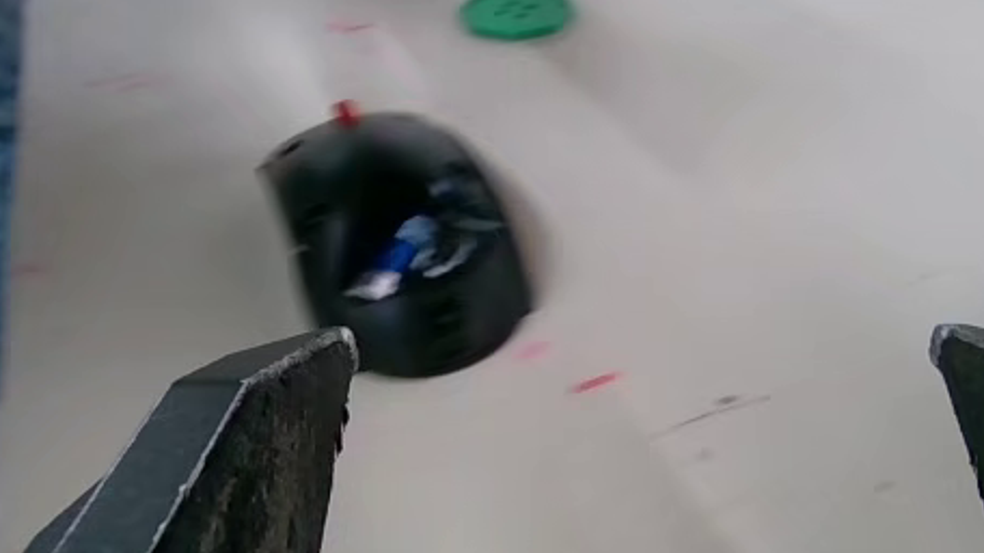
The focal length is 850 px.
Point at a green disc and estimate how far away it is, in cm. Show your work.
Location: (514, 9)
Opposite edges: (461, 19), (572, 5)
Span in pixels = sqrt((572 - 461)**2 + (19 - 5)**2) = 112 px
Actual span ~ 4.7 cm
Depth = focal length * actual span / span in pixels = 850 * 4.7 / 112 = 35.7 cm
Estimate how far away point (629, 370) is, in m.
0.214
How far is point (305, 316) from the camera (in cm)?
23.6
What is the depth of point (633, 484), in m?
0.188
